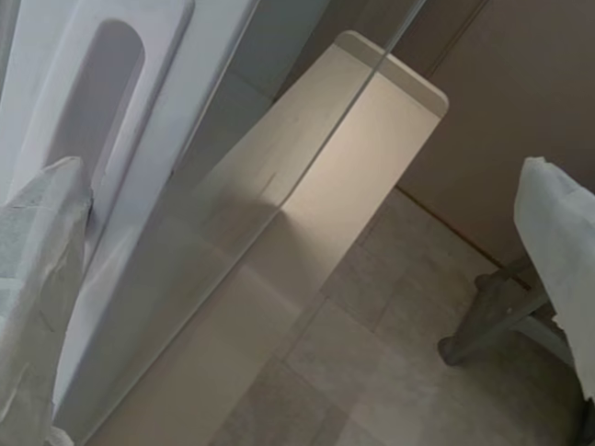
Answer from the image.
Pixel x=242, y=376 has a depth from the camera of 0.4 m.
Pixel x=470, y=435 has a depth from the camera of 1.7 m.
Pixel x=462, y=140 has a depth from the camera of 2.1 m.
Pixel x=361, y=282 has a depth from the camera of 1.8 m.
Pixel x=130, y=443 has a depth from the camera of 0.4 m.
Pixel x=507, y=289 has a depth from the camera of 1.9 m.
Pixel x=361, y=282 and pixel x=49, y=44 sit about 1.8 m from each other.
